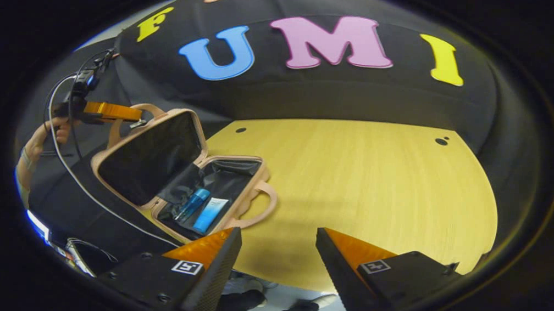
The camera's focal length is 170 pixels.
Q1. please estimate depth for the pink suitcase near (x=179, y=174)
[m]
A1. 0.444

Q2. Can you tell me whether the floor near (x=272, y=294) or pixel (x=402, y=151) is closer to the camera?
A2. pixel (x=402, y=151)

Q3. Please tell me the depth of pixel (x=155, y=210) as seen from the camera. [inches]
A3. 13.1

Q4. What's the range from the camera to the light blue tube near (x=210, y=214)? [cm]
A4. 36.9

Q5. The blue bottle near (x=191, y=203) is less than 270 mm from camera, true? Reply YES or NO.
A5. NO

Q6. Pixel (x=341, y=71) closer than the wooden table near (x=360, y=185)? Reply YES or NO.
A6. NO

